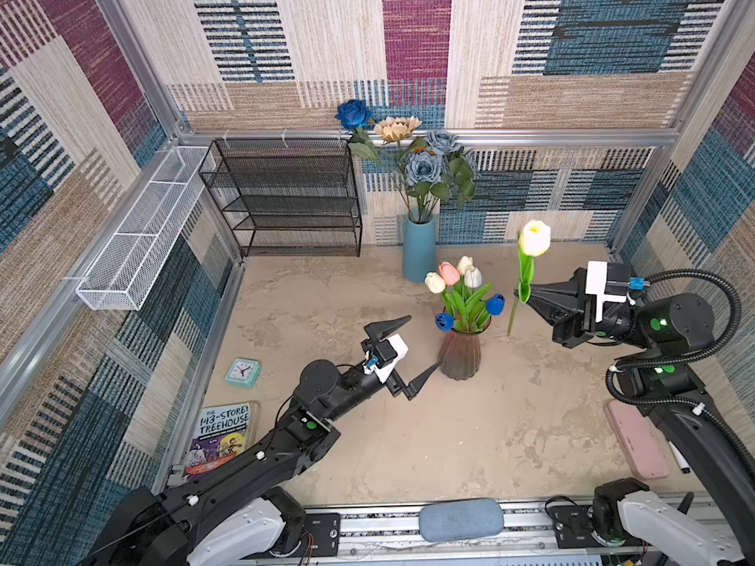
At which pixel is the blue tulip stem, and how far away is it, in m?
(445, 322), 0.715 m
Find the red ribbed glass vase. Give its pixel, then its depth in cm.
(460, 355), 98.6 cm
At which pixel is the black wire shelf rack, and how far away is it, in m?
(280, 196), 1.130 m
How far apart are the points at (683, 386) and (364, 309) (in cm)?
75.0
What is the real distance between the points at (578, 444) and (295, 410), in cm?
61.1
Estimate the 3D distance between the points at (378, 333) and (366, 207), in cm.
58.8
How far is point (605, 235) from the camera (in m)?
1.277
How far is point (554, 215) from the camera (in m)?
1.215
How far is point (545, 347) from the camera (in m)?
1.010
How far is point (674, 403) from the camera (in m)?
0.495
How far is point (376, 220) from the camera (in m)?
1.203
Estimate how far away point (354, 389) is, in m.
0.640
